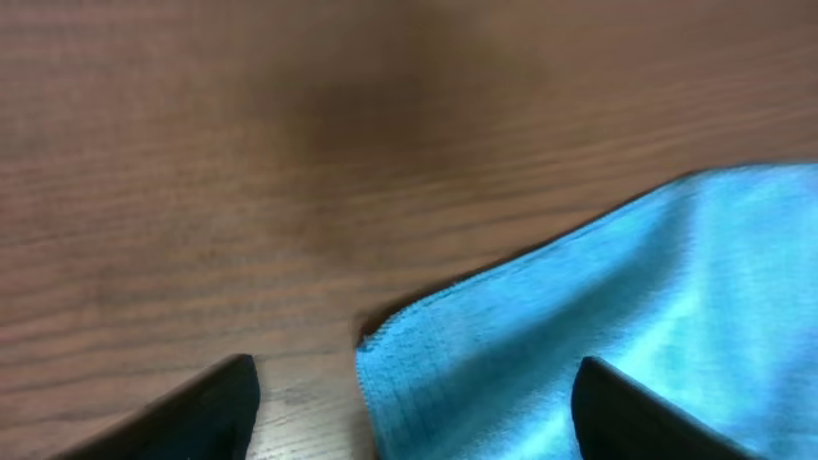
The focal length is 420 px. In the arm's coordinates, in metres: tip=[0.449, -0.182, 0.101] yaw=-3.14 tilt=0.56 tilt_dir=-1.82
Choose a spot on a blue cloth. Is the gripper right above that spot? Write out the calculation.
Blue cloth: at (671, 291)
Spot straight below the gripper: (374, 319)
Error right in the picture ≈ 0.159 m
Error up in the picture ≈ 0.014 m
Picture right, in the arm's axes = (cos(yaw), sin(yaw)) = (cos(-3.14), sin(-3.14)) = (-1.000, -0.002)
Picture up, in the arm's axes = (-sin(yaw), cos(yaw)) = (0.002, -1.000)
Move = error right × picture right + error up × picture up = 0.159 × (-1.000, -0.002) + 0.014 × (0.002, -1.000) = (-0.159, -0.014) m
New position = tip + move = (0.449, -0.182) + (-0.159, -0.014) = (0.290, -0.196) m
Length of the move = √((-0.159)² + (-0.014)²) = 0.160 m
Lined up (within 0.02 m)? 0.160 ≥ 0.02, so no
